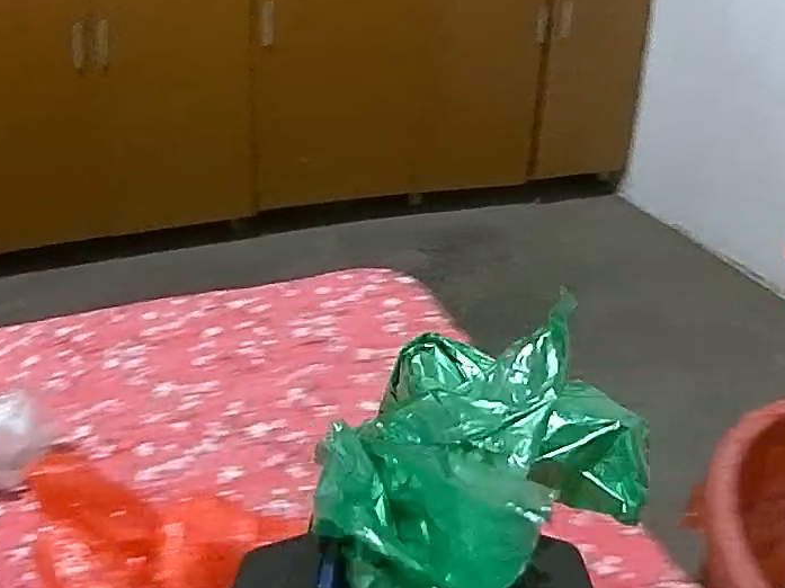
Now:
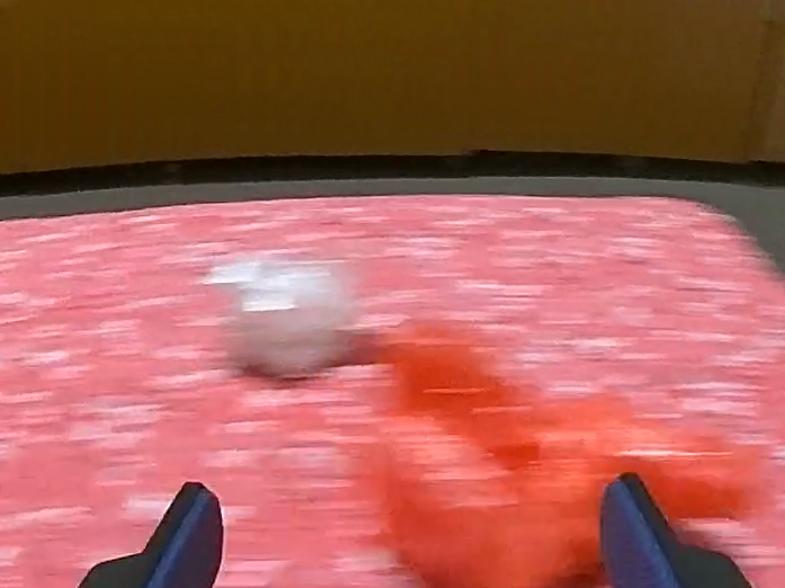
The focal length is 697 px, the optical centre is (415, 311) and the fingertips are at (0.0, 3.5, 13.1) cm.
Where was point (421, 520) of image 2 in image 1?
out of view
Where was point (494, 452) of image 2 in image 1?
[116, 546]
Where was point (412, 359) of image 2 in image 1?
[46, 486]
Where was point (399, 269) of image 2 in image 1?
[108, 380]
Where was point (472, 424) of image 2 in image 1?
[93, 536]
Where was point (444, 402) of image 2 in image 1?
[78, 514]
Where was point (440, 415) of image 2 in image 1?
[74, 524]
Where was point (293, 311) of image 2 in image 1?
out of view
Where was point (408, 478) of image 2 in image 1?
[58, 572]
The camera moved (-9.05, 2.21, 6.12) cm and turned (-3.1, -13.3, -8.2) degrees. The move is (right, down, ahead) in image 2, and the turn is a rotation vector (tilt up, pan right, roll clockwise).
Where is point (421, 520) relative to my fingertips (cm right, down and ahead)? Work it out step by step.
Match in image 1: out of view, so can't triangulate
Depth: about 19.4 cm
Right of the camera: about 0.2 cm
Down from the camera: about 6.0 cm
From the fingertips = (right, down, depth) - fingertips = (0.2, 6.0, 19.4) - (0.0, 3.5, 13.1) = (0.2, 2.5, 6.3) cm
Between the fingers? no
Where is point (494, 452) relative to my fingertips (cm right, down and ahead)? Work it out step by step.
Match in image 1: (116, 546)
Lens distortion: too large to triangulate
Depth: about 19.7 cm
Right of the camera = (x - centre x) * depth / focal length = (494 - 415) * 19.7 / 697 = 2.2 cm
Down from the camera = (y - centre y) * depth / focal length = (452 - 311) * 19.7 / 697 = 4.0 cm
From the fingertips = (right, down, depth) - fingertips = (2.2, 4.0, 19.7) - (0.0, 3.5, 13.1) = (2.2, 0.5, 6.6) cm
Between the fingers? no
